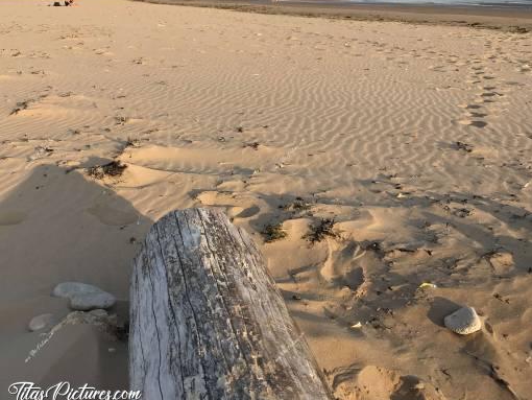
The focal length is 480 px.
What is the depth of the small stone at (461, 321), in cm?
292.2
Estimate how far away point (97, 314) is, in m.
2.928
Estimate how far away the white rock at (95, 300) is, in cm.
304.3
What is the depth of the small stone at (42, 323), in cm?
289.2
